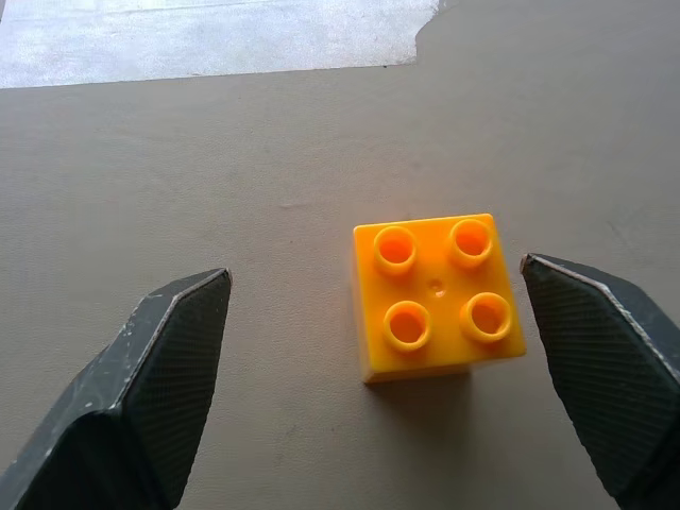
8 inches: is the point at (342, 444) farther than that from the camera? (yes/no)
=> No.
Which is nearer to us in this shot, the yellow cube located at (438, 296) or the point at (15, 114)? Use a full sentence.
=> From the camera's viewpoint, the closer of the yellow cube located at (438, 296) and the point at (15, 114) is the yellow cube located at (438, 296).
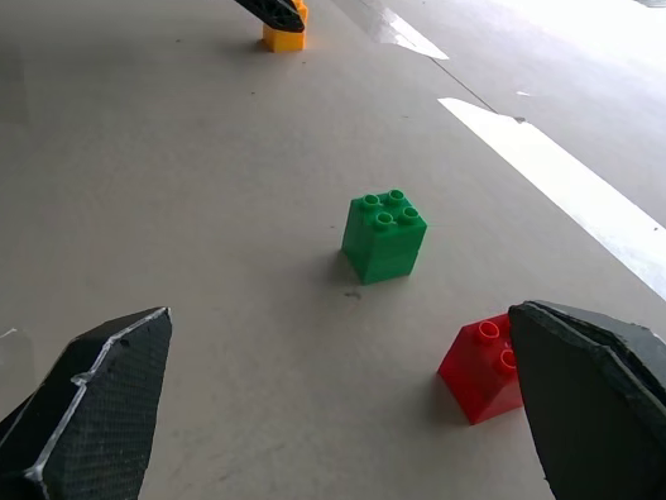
6 inches: is the green cube located at (382, 234) farther than that from the camera? (yes/no)
=> Yes.
Which is nearer to us in this shot, the red cube located at (480, 367) or the point at (68, 252)? Use a full sentence.
=> From the camera's viewpoint, the closer of the red cube located at (480, 367) and the point at (68, 252) is the red cube located at (480, 367).
